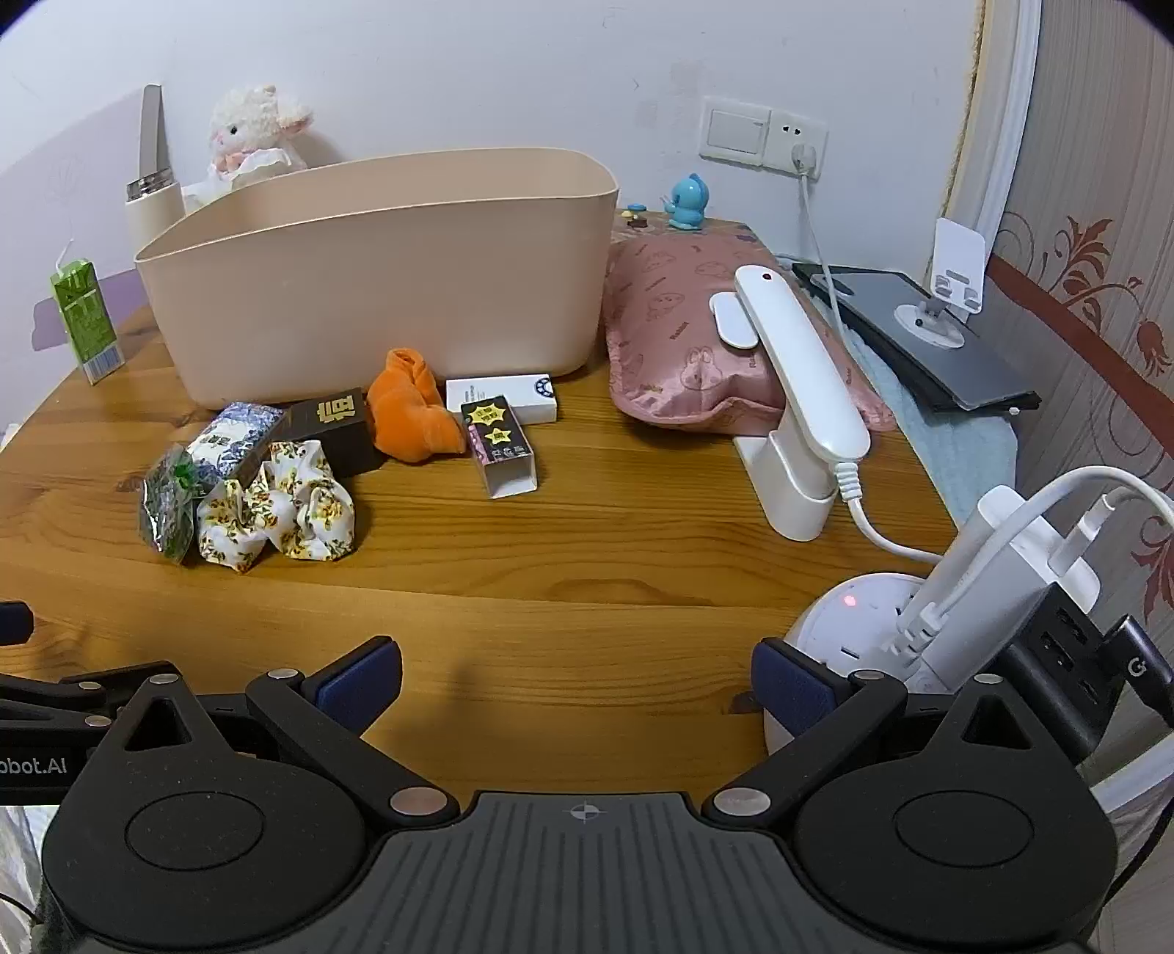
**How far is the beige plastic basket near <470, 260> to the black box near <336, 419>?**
around 101 millimetres

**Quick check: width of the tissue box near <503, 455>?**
around 25 millimetres

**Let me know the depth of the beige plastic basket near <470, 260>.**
around 244 millimetres

